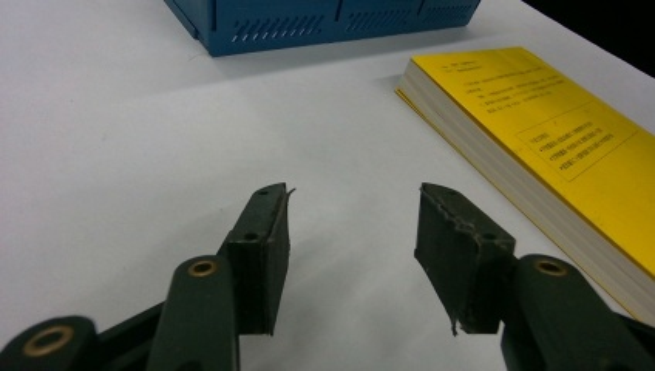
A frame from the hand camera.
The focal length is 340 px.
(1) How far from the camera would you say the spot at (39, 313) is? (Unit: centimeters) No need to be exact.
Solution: 9 cm
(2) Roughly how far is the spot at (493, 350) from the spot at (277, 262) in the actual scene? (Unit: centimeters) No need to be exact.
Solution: 9 cm
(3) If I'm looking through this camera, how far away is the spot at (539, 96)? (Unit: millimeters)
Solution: 212 mm
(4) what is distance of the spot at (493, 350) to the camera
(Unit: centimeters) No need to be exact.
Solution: 12 cm
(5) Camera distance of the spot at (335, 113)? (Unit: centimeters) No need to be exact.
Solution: 18 cm
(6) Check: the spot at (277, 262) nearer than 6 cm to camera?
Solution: Nope
